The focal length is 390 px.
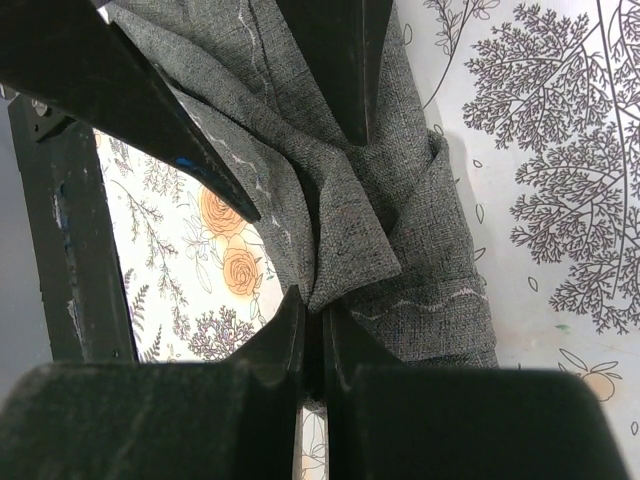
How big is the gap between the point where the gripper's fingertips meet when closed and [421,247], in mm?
43

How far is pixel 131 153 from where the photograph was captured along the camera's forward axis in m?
0.27

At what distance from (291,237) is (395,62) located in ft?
0.28

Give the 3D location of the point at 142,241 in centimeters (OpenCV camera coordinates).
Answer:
(-12.2, -0.2, 26.9)

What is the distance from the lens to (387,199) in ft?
0.53

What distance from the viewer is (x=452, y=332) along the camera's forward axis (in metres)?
0.14

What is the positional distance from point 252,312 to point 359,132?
0.400 feet

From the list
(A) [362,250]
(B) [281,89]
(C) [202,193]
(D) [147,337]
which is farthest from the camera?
(D) [147,337]

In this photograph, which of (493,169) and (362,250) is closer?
(362,250)

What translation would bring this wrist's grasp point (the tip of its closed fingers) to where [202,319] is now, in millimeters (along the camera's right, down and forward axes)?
(-71, 27, 93)

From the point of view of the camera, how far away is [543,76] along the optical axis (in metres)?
0.14

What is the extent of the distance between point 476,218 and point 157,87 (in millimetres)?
123

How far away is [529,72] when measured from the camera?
5.61 inches

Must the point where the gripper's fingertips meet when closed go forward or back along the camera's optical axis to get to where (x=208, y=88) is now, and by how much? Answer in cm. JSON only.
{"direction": "forward", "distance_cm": 3.1}

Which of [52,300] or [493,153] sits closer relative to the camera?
[493,153]

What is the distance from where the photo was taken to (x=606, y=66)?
13.1 centimetres

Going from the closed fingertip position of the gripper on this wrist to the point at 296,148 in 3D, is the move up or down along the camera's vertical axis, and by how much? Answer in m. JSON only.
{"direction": "up", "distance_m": 0.057}

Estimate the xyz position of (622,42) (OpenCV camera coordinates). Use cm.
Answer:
(10.0, -6.7, 12.8)

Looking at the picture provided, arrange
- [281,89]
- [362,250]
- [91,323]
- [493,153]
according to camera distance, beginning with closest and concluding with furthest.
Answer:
[362,250] → [493,153] → [281,89] → [91,323]

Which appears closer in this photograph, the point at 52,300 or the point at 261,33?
the point at 261,33

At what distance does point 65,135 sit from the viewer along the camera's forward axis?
316 millimetres

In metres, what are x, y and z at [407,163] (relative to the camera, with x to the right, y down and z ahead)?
(0.035, -0.032, 0.156)

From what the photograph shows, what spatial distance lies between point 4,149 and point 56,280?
15.1 centimetres

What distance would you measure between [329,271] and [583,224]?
0.09m

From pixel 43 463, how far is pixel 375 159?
0.15 meters

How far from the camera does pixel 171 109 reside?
0.09 meters

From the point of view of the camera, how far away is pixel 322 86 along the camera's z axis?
142 mm
